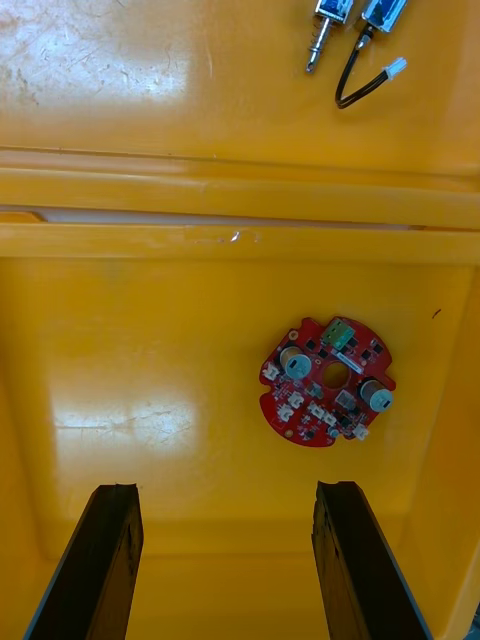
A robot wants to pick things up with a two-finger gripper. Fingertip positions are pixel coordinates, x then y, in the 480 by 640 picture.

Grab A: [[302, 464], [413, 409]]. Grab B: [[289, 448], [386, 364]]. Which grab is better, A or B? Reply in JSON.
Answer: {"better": "B", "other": "slips"}

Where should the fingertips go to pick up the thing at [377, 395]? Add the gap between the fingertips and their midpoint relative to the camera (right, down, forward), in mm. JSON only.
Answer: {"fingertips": [[251, 408], [353, 318]], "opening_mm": 90, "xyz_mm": [45, 36, 254]}

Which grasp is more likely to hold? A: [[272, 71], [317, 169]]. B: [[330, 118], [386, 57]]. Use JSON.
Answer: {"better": "B", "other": "misses"}

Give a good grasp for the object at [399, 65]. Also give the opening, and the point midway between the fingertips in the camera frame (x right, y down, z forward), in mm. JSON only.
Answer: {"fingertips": [[342, 65], [373, 113]], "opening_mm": 27, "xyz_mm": [62, -107, 190]}

